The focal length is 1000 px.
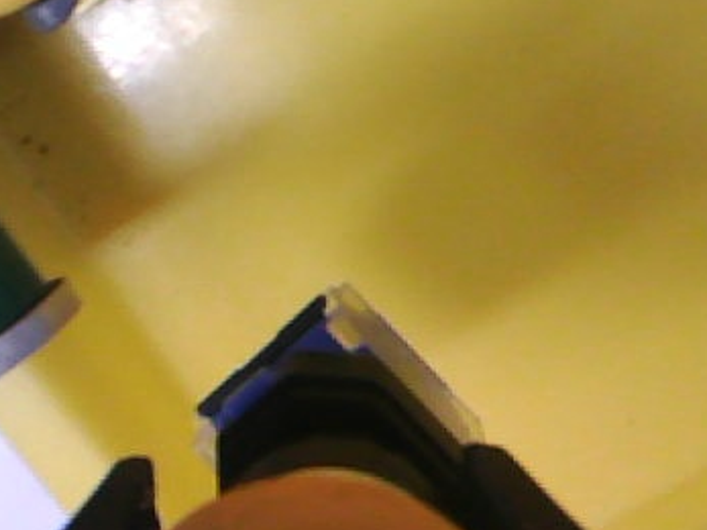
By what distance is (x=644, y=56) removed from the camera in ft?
0.667

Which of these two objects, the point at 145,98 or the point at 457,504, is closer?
the point at 457,504

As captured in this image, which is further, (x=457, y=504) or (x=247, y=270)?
(x=247, y=270)

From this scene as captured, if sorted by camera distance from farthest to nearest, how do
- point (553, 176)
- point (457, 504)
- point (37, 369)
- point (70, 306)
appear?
1. point (553, 176)
2. point (37, 369)
3. point (70, 306)
4. point (457, 504)

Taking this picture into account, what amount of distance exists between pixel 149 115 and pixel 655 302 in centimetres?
11.4

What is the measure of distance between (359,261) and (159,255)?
0.042 meters

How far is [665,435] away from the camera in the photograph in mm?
228

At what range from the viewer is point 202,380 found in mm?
217

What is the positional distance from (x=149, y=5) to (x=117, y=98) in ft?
0.064

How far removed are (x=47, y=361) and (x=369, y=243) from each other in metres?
0.069

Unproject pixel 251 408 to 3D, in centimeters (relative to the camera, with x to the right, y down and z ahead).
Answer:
(-1.3, 1.8, 12.9)

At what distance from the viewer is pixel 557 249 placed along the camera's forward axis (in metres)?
0.214

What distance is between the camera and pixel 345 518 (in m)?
0.089

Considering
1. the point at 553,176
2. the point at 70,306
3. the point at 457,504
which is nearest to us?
the point at 457,504

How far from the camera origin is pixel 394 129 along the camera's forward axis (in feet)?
0.668

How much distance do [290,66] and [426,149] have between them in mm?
33

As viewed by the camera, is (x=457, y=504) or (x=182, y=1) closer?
(x=457, y=504)

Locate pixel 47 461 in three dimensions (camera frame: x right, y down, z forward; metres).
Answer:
(-0.058, 0.038, 0.190)

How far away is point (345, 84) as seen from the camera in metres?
0.200

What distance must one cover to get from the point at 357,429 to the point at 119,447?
84mm

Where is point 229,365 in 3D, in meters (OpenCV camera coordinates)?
(-0.027, 0.022, 0.216)

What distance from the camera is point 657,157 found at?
0.688 ft

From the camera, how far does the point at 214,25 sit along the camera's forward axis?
0.196m
